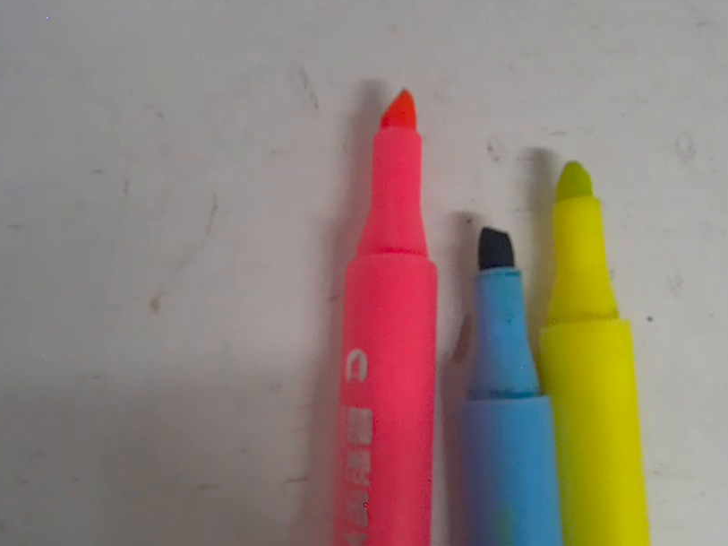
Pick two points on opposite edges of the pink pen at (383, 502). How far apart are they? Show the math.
Actual size: about 1.5 cm
Opposite edges: (334, 501), (432, 504)
Size in the image = sqrt((432 - 334)^2 + (504 - 501)^2) = 98 px
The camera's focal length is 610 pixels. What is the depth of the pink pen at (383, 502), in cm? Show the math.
Depth = focal length * actual size / size in the image = 610 * 1.5 / 98 = 9.3 cm
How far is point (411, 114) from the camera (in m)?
0.098
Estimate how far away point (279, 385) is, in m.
0.100
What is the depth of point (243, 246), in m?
0.099
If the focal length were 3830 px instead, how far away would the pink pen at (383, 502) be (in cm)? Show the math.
Depth = focal length * actual size / size in the image = 3830 * 1.5 / 98 = 58.6 cm
